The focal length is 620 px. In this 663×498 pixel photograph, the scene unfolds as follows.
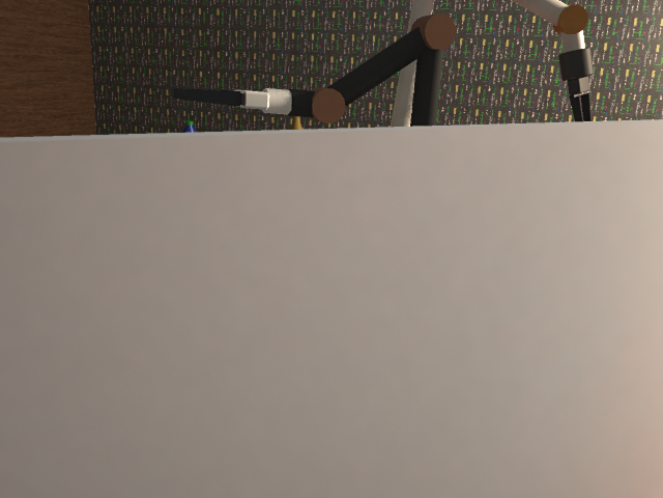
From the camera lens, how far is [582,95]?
4.952 feet

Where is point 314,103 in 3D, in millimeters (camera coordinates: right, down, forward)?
(-32, -274, 1161)

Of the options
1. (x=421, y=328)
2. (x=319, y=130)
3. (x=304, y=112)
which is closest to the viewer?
(x=319, y=130)

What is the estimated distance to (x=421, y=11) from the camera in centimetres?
146.2

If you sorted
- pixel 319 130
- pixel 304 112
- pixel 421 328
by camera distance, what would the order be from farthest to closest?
pixel 304 112, pixel 421 328, pixel 319 130

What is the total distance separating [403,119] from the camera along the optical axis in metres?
1.534

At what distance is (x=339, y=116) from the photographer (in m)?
1.181

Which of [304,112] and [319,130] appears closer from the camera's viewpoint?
[319,130]

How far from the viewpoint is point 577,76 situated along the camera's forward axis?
1450 millimetres

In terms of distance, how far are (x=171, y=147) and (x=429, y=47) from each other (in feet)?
3.011

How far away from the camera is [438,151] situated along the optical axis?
54.4 centimetres

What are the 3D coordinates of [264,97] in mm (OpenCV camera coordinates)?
(-119, -272, 1113)

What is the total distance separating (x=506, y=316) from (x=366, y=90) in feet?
2.107

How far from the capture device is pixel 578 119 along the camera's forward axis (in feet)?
4.868

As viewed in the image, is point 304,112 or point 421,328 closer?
point 421,328

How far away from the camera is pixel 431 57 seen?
3.891 ft

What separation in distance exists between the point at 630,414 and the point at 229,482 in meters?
0.877

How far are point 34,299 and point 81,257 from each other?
1.26 inches

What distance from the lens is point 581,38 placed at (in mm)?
1445

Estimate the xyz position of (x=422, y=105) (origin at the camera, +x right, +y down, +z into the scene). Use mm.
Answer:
(179, -283, 1211)

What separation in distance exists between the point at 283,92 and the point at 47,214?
867 mm

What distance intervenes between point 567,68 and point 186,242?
1.323 meters
